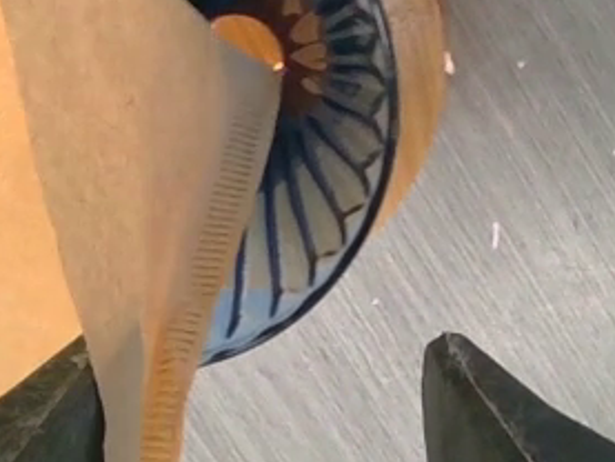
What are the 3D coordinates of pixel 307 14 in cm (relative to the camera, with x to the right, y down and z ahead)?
(0.0, -3.5, 15.7)

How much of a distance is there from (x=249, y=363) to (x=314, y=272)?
0.748ft

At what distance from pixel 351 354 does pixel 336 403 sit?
0.022m

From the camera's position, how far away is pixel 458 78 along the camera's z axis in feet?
1.113

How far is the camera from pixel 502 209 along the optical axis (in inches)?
13.69

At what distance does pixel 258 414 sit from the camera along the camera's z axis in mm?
390

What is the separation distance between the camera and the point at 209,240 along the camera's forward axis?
0.530ft

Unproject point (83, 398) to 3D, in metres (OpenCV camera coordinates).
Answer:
(-0.026, 0.019, 0.111)

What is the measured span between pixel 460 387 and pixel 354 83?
0.196ft

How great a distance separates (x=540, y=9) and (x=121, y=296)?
0.235 metres

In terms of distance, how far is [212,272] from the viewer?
15.8cm

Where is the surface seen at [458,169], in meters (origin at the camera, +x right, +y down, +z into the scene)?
(0.054, -0.022, 0.347)

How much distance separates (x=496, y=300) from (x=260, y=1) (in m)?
0.220

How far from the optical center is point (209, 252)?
162 millimetres

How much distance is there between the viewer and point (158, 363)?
146mm

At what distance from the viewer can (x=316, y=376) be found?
0.380 metres

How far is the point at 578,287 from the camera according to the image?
1.144 ft
